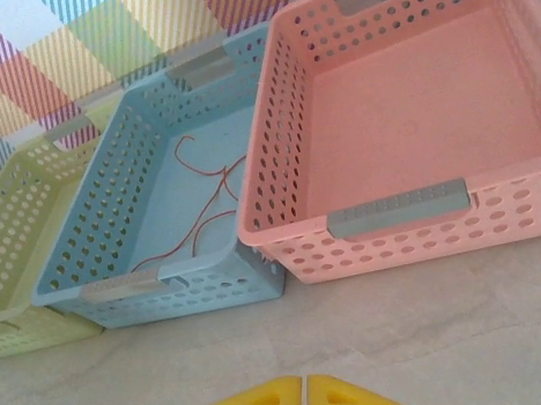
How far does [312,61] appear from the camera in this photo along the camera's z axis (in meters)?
0.499

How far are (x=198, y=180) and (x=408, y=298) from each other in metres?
0.289

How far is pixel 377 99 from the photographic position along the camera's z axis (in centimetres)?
43.7

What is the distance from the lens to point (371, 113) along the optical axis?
430mm

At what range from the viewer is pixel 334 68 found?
19.74 inches

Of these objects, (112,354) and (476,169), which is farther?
(112,354)

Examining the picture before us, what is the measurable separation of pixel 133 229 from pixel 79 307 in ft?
0.410

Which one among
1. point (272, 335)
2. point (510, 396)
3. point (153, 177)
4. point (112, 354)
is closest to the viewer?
point (510, 396)

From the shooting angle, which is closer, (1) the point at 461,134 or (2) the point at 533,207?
(2) the point at 533,207

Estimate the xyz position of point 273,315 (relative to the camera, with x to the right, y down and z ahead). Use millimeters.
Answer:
(2, 89, 352)

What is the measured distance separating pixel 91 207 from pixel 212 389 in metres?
0.229

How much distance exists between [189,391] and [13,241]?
0.384 m

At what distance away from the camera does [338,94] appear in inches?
18.66

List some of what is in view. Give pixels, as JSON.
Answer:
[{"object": "thin red wire", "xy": [206, 210]}]

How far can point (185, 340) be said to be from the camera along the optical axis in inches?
15.15

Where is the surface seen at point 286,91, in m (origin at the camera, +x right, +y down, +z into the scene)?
(0.015, -0.104, 0.434)

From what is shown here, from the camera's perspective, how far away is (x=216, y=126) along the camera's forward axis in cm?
56.4

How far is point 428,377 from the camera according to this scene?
0.864 feet
